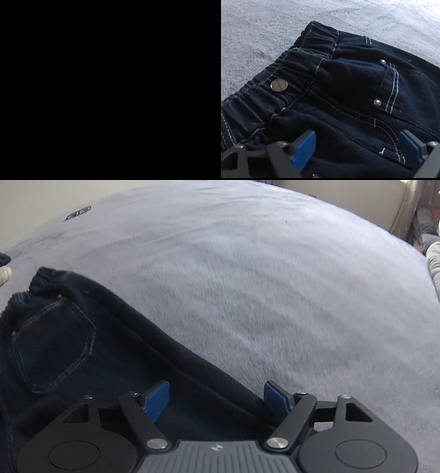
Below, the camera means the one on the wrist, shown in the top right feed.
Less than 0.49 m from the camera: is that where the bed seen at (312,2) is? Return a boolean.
True
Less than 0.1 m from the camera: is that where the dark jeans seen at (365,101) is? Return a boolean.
False
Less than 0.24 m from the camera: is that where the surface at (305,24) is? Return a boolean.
False
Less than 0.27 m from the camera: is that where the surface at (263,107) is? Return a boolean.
True
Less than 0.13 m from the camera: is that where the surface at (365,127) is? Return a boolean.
False
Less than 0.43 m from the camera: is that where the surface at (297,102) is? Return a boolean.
True
